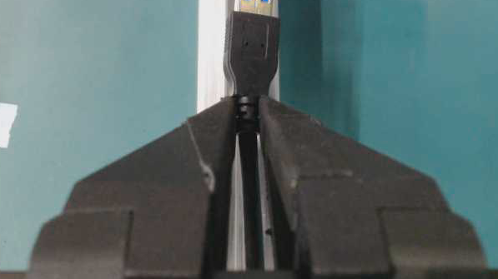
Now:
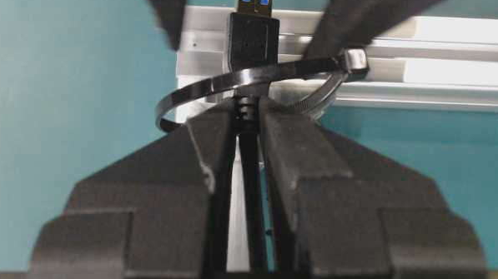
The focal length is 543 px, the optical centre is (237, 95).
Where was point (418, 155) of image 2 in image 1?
out of view
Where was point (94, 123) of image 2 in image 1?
out of view
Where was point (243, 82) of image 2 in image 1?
moved
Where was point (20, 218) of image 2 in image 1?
[65, 3]
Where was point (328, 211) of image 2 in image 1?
on the gripper
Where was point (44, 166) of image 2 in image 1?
out of view
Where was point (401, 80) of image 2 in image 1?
out of view
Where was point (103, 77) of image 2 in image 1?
out of view
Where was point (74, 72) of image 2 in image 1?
out of view
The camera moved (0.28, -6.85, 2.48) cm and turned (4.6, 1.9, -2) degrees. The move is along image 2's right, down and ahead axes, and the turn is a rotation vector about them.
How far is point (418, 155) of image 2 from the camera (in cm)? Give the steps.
Same point in image 1: out of view, so can't triangulate
Estimated depth ≈ 21.5 cm
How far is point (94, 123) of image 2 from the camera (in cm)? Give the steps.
Same point in image 1: out of view, so can't triangulate
Estimated depth ≈ 21.3 cm
